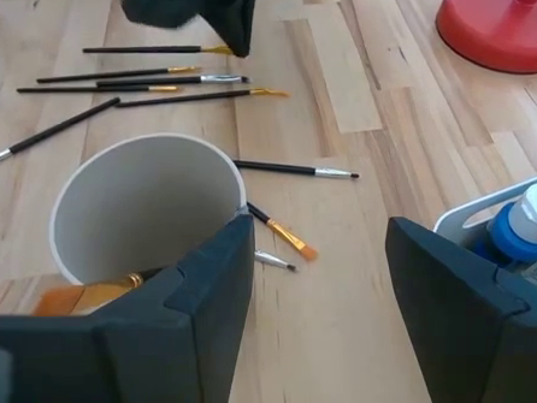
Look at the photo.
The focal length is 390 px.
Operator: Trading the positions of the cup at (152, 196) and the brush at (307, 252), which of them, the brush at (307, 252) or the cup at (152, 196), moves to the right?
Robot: The cup.
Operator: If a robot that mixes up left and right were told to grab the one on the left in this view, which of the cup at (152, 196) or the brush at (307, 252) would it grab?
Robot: The brush.
